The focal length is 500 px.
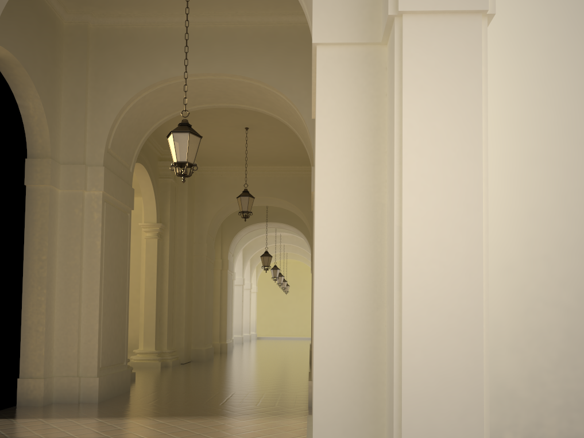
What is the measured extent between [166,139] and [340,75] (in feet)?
38.2

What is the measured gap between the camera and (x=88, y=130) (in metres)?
8.99

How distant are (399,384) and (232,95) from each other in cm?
764

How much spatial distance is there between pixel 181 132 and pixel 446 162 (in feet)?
14.4

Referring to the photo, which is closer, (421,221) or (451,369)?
(451,369)

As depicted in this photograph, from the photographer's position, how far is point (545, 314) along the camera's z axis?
508 cm

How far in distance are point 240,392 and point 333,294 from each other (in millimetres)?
6295

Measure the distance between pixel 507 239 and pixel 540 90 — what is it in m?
1.60

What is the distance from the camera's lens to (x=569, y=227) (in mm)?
5255

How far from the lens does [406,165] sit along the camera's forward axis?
141 inches

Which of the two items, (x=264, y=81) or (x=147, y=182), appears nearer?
(x=264, y=81)

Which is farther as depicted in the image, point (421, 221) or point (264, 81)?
point (264, 81)

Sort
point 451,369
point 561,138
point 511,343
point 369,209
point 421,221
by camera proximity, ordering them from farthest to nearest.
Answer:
1. point 561,138
2. point 511,343
3. point 369,209
4. point 421,221
5. point 451,369

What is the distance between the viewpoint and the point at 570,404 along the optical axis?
16.0 ft

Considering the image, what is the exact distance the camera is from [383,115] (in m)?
4.09

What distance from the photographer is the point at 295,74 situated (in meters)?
9.04

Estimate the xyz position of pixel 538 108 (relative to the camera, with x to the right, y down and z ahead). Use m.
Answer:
(2.58, -1.14, 5.52)

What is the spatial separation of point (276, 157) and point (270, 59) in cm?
744

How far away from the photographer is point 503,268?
5194mm

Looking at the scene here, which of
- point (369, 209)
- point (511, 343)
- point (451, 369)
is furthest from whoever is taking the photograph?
point (511, 343)

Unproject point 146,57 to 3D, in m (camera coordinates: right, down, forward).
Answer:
(-2.51, -2.74, 9.21)

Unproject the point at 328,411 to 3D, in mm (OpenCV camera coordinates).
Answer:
(279, 1454, 3643)

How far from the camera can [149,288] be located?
14802 millimetres
